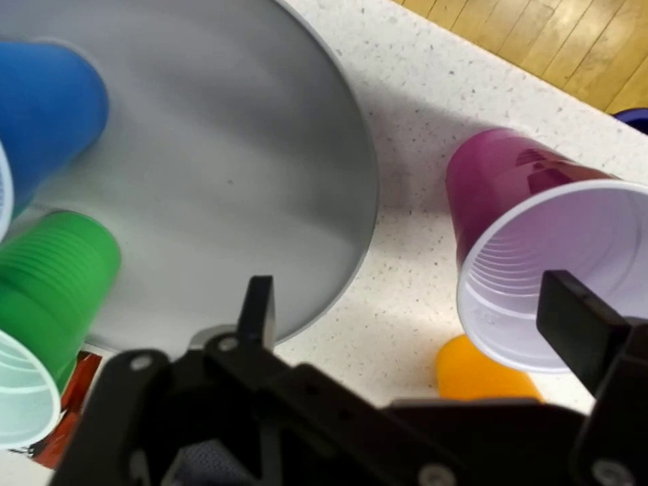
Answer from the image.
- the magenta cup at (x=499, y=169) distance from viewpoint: 22.3 cm.
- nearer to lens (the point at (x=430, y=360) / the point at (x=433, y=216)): The point at (x=433, y=216).
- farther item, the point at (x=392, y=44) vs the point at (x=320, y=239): The point at (x=320, y=239).
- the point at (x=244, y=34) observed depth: 25.5 cm.
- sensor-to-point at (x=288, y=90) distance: 26.9 cm.
